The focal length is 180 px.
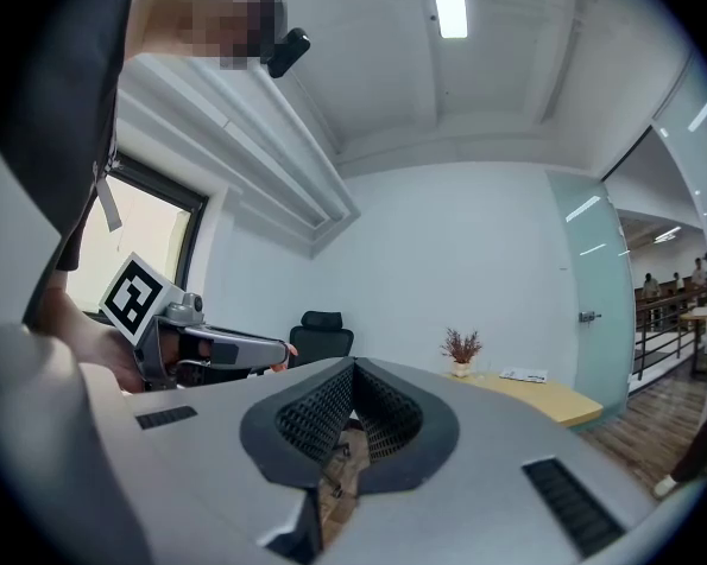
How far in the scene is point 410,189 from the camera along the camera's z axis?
1513mm

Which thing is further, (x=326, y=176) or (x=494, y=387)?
(x=326, y=176)

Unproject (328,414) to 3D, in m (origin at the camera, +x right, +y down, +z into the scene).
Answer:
(-0.013, 0.067, 0.079)

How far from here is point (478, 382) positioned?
2.439 ft

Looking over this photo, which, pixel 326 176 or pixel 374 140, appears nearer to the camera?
pixel 326 176

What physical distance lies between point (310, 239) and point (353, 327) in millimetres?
995

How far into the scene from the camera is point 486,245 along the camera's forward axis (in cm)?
120.6

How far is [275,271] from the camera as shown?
1.382m

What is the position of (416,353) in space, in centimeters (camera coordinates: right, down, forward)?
(48.7, 55.6, 130.3)

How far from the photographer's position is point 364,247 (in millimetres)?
1601

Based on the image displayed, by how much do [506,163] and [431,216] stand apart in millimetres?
1009

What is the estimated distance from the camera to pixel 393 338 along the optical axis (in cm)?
138.5

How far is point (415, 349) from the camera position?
1311mm

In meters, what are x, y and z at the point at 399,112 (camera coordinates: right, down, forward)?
(0.541, -2.040, 1.584)

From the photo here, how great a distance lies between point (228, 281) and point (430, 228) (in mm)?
1567

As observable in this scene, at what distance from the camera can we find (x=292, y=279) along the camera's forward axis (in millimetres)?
1580

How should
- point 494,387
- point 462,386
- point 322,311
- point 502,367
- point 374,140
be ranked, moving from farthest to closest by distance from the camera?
point 374,140
point 322,311
point 502,367
point 494,387
point 462,386

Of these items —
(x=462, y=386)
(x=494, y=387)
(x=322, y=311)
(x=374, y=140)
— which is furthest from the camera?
(x=374, y=140)

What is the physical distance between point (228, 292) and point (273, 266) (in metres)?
0.432

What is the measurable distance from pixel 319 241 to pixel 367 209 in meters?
0.592

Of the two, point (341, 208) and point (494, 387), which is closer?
point (494, 387)

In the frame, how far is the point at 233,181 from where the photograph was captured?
94.1cm

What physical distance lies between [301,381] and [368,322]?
1443mm
